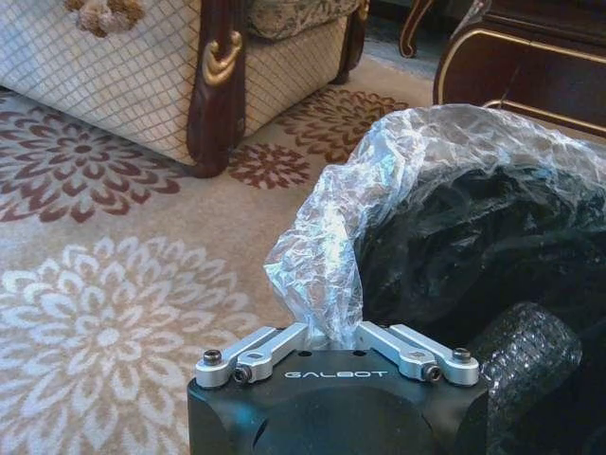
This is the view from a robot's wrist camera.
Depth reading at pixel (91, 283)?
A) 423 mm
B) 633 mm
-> B
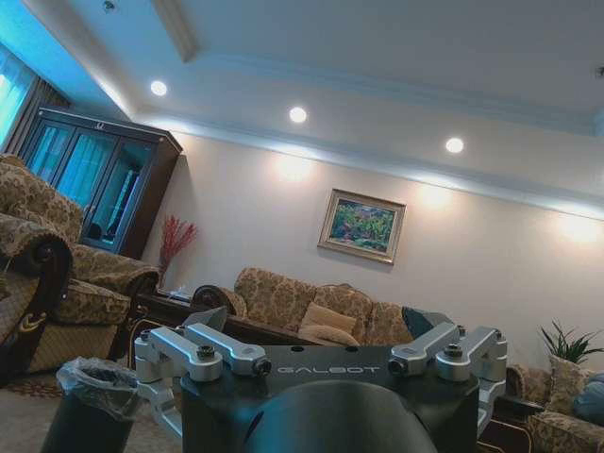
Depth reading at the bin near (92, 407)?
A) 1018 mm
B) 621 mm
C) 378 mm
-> A
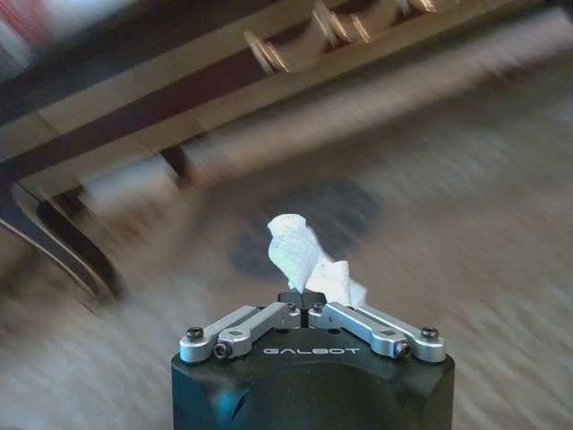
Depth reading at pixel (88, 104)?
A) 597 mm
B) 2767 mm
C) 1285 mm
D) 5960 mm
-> A
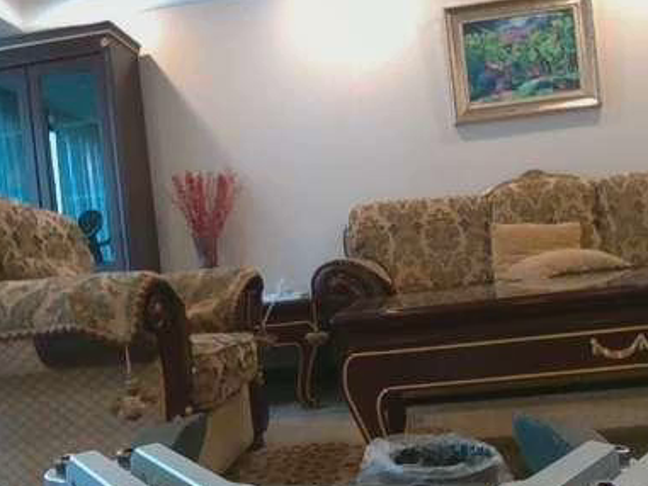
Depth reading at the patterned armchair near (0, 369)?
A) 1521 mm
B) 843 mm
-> A
